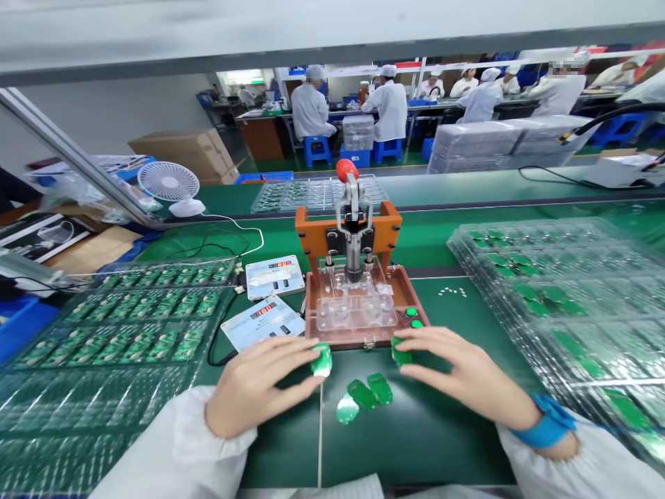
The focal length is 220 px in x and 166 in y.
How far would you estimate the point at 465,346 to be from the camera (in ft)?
0.804

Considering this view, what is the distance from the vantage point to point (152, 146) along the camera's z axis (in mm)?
1630

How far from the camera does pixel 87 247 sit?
25.89 inches

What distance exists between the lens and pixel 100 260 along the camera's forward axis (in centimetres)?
66.9

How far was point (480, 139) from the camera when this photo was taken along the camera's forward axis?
5.380 feet

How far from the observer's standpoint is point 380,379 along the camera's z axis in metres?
0.329

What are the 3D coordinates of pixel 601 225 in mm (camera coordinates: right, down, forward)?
(653, -79, 511)

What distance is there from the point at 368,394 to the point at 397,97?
3394 mm

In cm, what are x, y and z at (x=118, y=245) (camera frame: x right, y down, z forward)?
(-70.5, -2.0, 72.9)

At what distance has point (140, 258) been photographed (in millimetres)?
735

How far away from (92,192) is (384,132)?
321.9 centimetres

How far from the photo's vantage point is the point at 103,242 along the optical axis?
69.6 cm

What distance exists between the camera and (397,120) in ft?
8.902

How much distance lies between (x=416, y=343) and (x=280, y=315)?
0.243 metres

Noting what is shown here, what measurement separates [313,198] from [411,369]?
0.750 metres

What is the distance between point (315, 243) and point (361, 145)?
3.234 meters

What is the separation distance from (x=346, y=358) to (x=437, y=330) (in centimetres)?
19.8

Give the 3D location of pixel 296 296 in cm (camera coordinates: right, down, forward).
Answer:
(-7.9, 13.7, 47.4)
